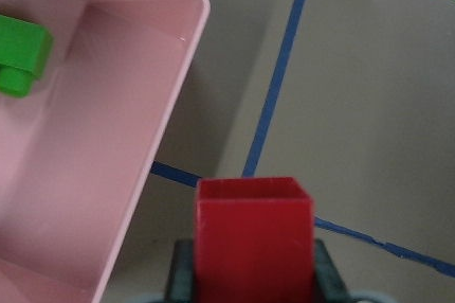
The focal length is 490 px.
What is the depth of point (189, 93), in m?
0.425
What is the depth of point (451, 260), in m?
0.424
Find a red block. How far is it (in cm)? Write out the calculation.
Position in the image: (253, 256)
Endpoints: (194, 259), (312, 259)
Apparent size = 312 − 194 = 118 px
Real size ≈ 3.3 cm
Depth = focal length × real size / apparent size = 490 × 3.3 / 118 = 13.7 cm
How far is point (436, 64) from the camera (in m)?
0.451
